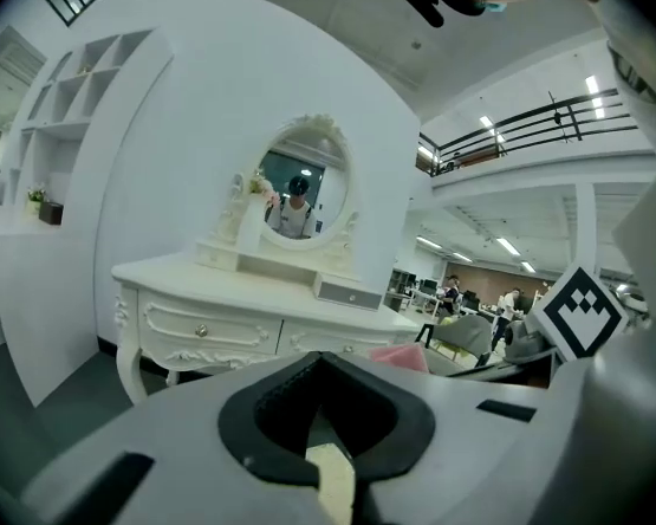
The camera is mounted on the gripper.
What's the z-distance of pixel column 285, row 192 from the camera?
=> 0.82 meters.
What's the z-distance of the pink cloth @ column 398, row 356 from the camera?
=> 0.15 meters.
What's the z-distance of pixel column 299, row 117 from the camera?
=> 0.71 meters.
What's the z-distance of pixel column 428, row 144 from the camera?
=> 3.17 meters.
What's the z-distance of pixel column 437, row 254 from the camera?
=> 5.47 meters.
